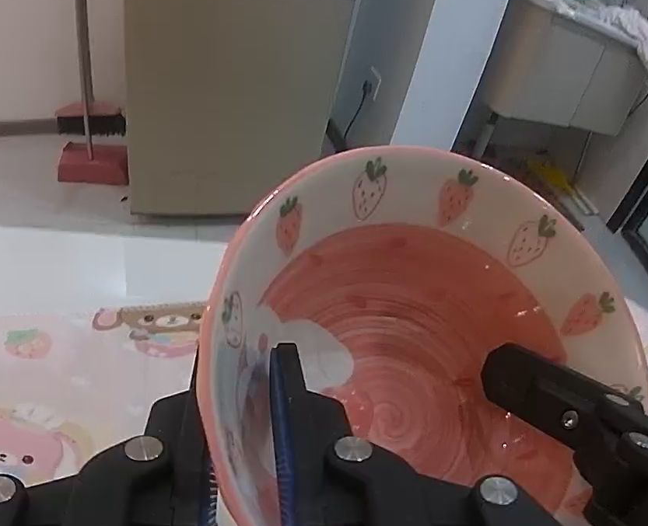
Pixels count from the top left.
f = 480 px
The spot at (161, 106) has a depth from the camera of 1.04 metres.
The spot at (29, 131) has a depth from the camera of 1.42 metres.
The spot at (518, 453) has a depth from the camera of 0.14 metres.
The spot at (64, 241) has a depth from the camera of 0.31 metres.
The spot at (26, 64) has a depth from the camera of 1.23 metres.
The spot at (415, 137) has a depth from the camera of 1.43 metres.
